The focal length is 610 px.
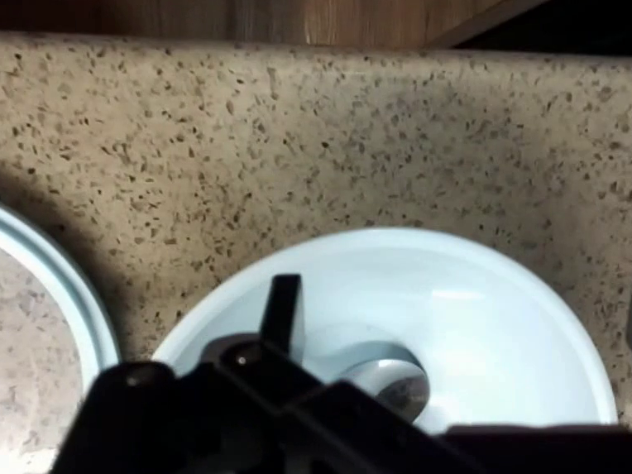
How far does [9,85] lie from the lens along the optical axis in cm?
26.0

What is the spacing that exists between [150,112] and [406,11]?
977 millimetres

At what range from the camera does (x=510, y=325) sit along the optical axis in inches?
9.97

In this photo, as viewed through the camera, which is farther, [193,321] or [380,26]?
[380,26]

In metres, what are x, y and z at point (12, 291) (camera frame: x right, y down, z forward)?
(-0.129, 0.023, 0.269)

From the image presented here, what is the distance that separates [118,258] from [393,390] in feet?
0.449

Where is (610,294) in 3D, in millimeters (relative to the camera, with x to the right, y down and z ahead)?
(152, 30, 304)

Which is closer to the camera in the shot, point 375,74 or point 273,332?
point 273,332

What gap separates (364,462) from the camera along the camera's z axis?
0.265 ft

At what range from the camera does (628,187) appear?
29.8 centimetres

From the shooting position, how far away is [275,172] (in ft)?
0.913

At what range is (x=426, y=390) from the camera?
11.26 inches

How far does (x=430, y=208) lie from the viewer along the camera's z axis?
0.289 metres

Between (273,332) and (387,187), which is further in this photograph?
(387,187)

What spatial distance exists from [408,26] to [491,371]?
0.991 m

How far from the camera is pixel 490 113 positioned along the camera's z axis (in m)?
0.286

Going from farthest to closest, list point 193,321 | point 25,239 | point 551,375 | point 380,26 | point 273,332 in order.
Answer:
point 380,26, point 25,239, point 551,375, point 193,321, point 273,332

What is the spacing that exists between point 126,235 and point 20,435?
0.328 feet

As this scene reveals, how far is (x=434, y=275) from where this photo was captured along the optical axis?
262 mm

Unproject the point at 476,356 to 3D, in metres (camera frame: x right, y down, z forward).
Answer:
(0.074, 0.055, 0.274)

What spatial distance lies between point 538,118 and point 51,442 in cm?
27.1

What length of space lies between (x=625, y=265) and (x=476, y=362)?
10.1cm

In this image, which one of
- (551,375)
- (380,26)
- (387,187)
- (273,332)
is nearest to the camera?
(273,332)
